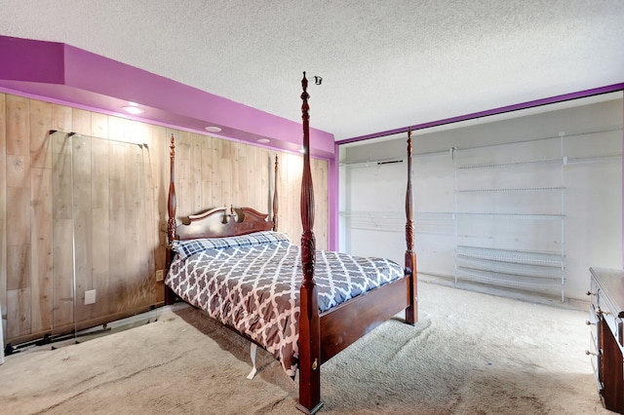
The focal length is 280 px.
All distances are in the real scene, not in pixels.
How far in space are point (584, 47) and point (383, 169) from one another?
10.0 feet

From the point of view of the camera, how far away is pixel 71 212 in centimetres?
254

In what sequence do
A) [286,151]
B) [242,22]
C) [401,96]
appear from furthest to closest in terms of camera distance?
[286,151] → [401,96] → [242,22]

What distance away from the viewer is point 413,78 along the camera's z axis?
2645 mm

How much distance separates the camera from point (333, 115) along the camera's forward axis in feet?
12.1

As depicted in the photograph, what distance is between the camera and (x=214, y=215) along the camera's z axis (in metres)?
3.44

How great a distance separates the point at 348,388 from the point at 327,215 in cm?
353

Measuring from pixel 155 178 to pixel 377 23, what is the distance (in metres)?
2.64

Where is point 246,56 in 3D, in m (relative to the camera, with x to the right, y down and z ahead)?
(-0.53, -1.22, 2.25)

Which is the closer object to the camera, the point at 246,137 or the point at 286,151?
the point at 246,137

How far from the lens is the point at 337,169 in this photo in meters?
5.13

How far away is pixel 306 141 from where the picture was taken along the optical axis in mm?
1693

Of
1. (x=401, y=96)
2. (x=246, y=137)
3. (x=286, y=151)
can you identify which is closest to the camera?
(x=401, y=96)

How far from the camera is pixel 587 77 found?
102 inches

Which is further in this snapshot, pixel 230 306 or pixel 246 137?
pixel 246 137

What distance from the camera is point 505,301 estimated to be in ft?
10.9

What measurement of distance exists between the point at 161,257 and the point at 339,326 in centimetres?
231

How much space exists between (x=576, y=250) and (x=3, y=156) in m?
5.78

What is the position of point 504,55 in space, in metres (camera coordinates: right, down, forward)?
(1.54, -1.22, 2.23)

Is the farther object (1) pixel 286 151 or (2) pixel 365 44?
(1) pixel 286 151

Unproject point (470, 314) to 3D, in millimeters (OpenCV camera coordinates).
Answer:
(1664, 1121, 2928)

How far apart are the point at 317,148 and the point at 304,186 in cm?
289

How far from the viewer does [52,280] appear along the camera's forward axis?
2.43m
